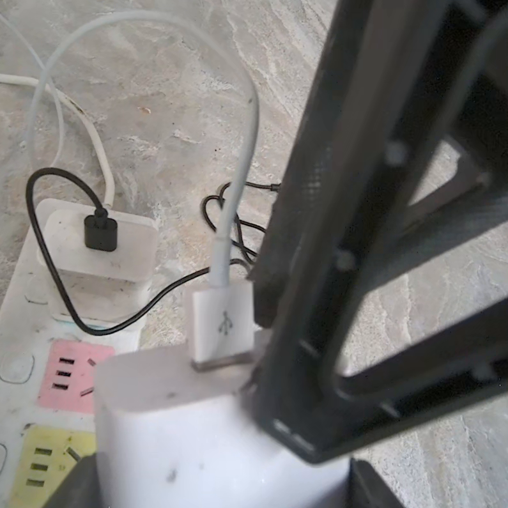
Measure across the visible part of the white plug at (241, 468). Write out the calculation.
True size ~ 4.8 cm
Edges: (97, 468), (348, 468)
Apparent size = 348 - 97 = 251 px
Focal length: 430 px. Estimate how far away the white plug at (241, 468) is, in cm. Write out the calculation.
Distance = focal length * true size / apparent size = 430 * 4.8 / 251 = 8.2 cm
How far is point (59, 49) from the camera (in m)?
0.373
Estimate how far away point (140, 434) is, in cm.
7.2
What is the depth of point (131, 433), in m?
0.072
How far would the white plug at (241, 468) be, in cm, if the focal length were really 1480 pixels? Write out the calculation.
Distance = focal length * true size / apparent size = 1480 * 4.8 / 251 = 28.3 cm
